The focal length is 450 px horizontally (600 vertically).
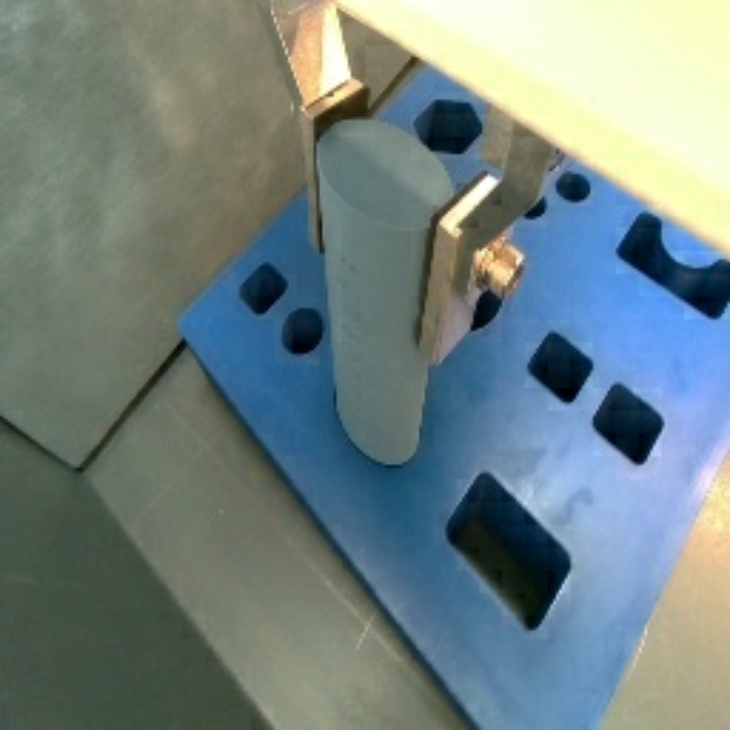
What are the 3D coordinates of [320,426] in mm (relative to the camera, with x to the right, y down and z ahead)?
(-16, 20, 207)

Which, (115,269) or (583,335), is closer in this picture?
(583,335)

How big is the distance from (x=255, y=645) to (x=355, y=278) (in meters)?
0.16

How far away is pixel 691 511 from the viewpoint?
17.3 centimetres

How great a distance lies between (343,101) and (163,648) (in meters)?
0.19

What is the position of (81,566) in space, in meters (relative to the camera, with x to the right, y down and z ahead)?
(-0.126, 0.068, 0.203)

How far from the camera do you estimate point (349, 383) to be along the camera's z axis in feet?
0.56

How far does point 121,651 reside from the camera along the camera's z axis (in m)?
0.18

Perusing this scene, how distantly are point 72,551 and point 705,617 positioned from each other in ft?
0.96

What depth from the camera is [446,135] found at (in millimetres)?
306

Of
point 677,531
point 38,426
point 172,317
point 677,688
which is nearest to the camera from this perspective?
point 677,531

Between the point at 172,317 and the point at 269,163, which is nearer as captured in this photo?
the point at 172,317

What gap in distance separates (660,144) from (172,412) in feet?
0.89

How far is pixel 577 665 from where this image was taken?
157 mm

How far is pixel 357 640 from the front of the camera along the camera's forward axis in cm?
21.4

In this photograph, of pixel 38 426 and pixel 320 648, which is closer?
pixel 320 648

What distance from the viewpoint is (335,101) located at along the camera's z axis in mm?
135

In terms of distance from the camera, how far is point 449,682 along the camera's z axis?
0.525 ft

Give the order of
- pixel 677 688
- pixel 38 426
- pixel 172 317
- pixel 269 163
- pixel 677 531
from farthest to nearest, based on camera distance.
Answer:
1. pixel 269 163
2. pixel 172 317
3. pixel 38 426
4. pixel 677 688
5. pixel 677 531

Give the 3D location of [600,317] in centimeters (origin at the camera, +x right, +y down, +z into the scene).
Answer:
(11.7, -1.8, 21.3)

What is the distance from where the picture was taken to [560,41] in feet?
0.23

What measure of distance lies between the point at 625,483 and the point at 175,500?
227 mm

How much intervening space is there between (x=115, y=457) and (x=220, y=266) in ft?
0.37
